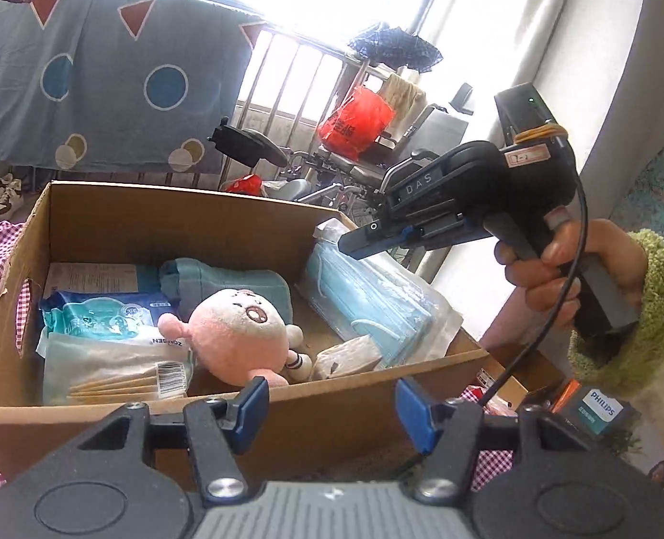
What is the distance between the camera and the surface at (75, 353)?
About 208 mm
What's the as-the-crow-flies distance from the surface at (236, 278) to the surface at (242, 286)?
About 16 mm
How far into the scene is the surface at (540, 216), counting from the camera?
About 209 mm
Which is nearer to us in this shot, the surface at (97, 168) or the surface at (242, 286)?
The surface at (242, 286)
Out of the surface at (192, 138) and the surface at (236, 278), which is closer in?
The surface at (236, 278)
What depth would a depth sensor at the camera report for the surface at (373, 16)?
About 1781 mm
